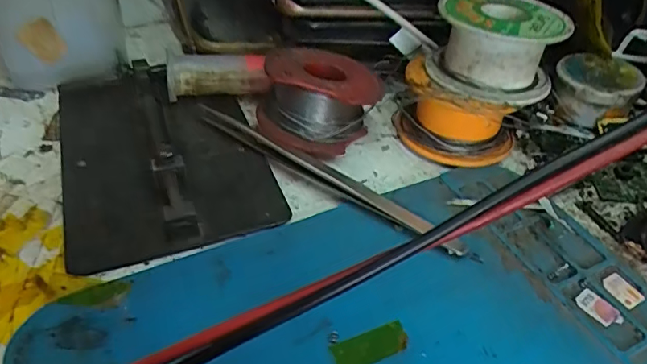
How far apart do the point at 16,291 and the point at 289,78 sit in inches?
4.70

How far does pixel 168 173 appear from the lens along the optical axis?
0.192 meters

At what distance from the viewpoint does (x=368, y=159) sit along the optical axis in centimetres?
22.2

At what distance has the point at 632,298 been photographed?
0.568 feet

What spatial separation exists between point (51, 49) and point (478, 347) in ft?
0.767

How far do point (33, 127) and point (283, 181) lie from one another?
0.122 metres

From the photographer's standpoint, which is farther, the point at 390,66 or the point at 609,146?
the point at 390,66

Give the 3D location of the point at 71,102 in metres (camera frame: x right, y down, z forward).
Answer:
(-0.124, -0.039, 0.253)

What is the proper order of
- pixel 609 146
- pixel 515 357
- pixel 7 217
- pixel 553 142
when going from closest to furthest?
pixel 609 146 → pixel 515 357 → pixel 7 217 → pixel 553 142

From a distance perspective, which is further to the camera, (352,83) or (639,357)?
(352,83)

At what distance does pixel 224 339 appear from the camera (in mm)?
127

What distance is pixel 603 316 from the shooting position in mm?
168

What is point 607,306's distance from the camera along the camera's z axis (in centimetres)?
17.0

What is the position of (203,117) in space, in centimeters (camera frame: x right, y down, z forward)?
(-5.4, -2.9, 23.1)

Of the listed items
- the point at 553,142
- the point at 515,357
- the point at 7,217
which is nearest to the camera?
the point at 515,357

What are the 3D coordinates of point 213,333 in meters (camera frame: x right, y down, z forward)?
(-0.027, 0.038, 0.127)

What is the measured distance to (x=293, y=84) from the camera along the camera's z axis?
0.663ft

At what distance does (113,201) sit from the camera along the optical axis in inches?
7.66

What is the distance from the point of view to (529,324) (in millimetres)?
164

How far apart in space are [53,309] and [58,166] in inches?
2.89

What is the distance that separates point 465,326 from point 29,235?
15.3 centimetres

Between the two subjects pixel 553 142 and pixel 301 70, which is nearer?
pixel 301 70
